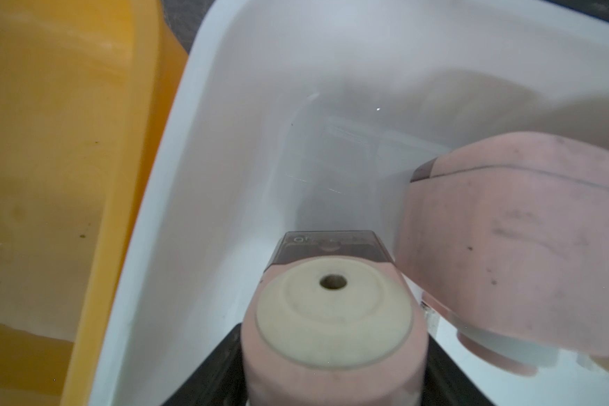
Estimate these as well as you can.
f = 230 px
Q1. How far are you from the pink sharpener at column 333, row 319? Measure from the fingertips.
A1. Right now, the pink sharpener at column 333, row 319 is 3.6 cm from the gripper tips.

